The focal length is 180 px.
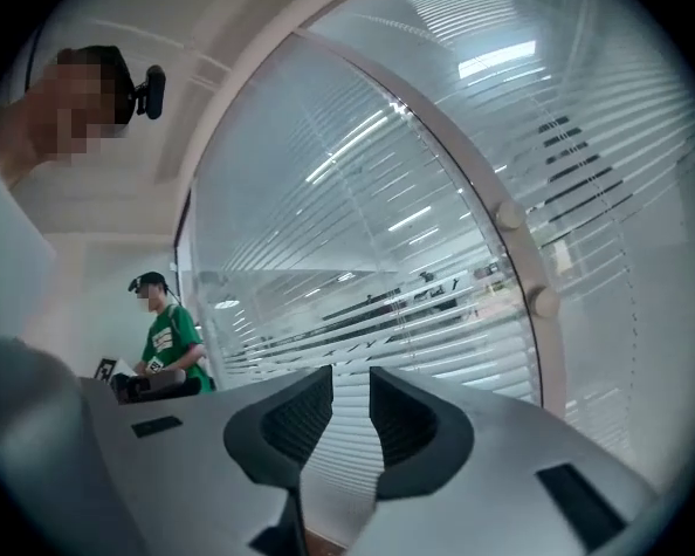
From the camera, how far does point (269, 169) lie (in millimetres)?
374

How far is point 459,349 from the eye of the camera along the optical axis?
0.188 meters

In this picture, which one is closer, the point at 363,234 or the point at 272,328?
the point at 363,234

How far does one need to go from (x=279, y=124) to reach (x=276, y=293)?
17.12 inches

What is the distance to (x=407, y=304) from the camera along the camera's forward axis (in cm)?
22.4

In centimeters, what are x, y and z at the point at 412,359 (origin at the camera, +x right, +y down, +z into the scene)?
(8.8, 11.1, 22.1)

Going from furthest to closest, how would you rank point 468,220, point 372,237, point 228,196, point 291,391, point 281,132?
1. point 228,196
2. point 281,132
3. point 372,237
4. point 468,220
5. point 291,391

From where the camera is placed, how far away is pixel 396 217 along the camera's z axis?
224mm

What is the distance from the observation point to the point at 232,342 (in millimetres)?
503

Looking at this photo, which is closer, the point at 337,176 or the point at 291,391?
the point at 291,391

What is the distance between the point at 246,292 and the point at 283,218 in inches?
9.08

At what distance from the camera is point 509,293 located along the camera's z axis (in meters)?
0.156

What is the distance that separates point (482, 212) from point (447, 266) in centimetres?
7.5

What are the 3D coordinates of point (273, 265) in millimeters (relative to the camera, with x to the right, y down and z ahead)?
(-163, -28, 369)

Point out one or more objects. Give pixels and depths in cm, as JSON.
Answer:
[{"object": "blinds", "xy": [353, 318], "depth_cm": 27.0}]

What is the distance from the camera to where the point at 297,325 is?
33.6 centimetres

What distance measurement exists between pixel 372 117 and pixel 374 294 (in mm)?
284

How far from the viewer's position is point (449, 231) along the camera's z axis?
0.189 m
